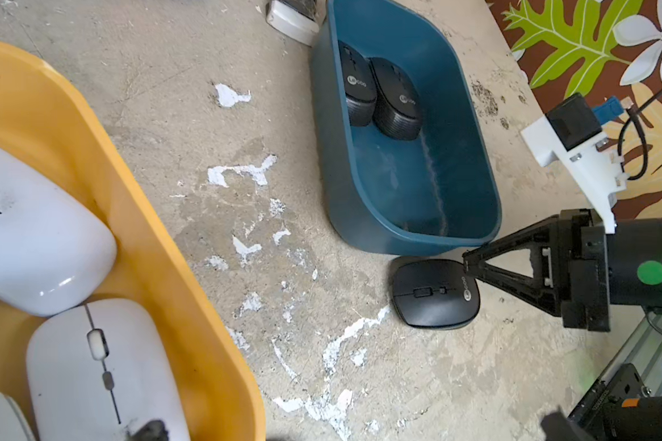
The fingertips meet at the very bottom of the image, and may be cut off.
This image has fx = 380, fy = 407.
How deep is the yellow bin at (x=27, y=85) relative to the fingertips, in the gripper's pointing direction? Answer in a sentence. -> Moving straight along its axis, the tool tip reaches the level of the yellow bin at (x=27, y=85) after 138 millimeters.
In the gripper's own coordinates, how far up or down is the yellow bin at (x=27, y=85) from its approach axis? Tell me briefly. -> You'd move 60 millimeters up.
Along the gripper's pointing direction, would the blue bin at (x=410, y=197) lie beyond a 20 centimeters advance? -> yes
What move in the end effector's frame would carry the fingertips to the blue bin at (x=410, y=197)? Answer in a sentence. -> Move the gripper 49 millimeters right, 67 millimeters down and 300 millimeters forward.
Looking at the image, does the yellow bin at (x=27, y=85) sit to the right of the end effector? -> no
